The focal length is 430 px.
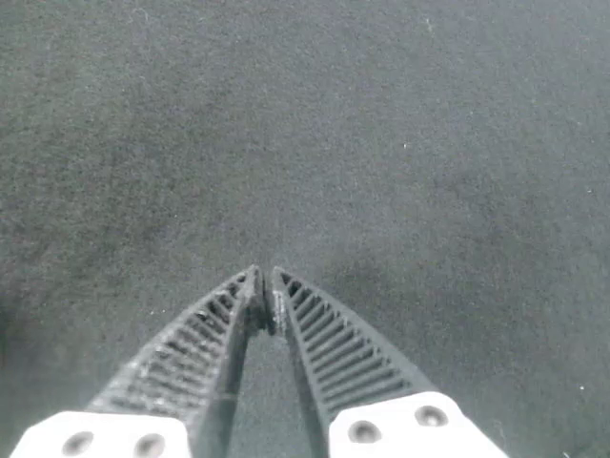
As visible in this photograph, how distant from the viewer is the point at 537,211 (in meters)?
0.215

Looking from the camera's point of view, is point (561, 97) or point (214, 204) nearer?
point (214, 204)

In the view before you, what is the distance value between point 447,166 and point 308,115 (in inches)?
2.94

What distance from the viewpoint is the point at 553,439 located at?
0.174 meters

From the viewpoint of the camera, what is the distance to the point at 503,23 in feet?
0.863

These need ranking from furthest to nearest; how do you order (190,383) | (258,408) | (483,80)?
(483,80)
(258,408)
(190,383)

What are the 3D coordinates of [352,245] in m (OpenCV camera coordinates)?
(0.024, 0.010, 0.195)

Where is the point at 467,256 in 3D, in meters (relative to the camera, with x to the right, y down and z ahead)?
(0.078, 0.015, 0.201)

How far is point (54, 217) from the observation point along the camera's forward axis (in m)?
0.184

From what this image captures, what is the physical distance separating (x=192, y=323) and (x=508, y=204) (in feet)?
0.562

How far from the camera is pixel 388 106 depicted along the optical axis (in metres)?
0.228

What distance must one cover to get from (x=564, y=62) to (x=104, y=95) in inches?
10.16

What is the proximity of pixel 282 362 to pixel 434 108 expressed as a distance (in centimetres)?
15.2

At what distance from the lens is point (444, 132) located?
0.226 metres

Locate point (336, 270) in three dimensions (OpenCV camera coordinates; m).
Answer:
(0.016, 0.021, 0.190)

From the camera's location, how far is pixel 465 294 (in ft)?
0.634

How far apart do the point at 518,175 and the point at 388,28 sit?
4.34 inches

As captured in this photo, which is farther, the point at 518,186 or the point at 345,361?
the point at 518,186

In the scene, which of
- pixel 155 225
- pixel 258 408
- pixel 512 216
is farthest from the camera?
pixel 512 216

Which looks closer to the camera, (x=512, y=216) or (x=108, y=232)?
(x=108, y=232)

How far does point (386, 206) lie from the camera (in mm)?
205

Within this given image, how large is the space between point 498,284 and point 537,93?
120mm

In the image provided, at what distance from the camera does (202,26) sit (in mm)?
233
